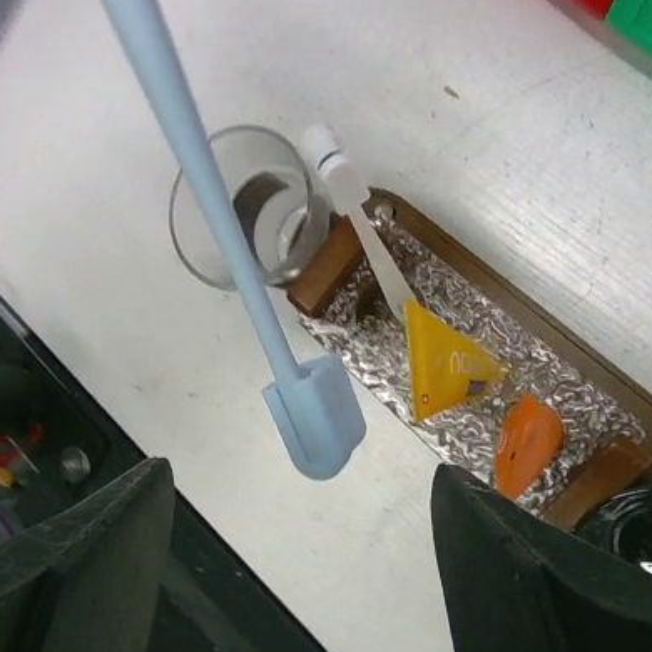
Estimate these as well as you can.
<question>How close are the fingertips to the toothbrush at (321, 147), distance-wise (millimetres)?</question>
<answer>130mm</answer>
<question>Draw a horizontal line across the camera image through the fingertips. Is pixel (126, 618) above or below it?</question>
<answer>below</answer>
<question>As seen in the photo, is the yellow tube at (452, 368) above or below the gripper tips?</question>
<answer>above</answer>
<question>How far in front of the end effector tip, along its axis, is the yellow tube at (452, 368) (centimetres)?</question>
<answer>10.3cm</answer>
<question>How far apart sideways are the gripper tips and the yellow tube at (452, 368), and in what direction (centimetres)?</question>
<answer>right: 6.1cm</answer>
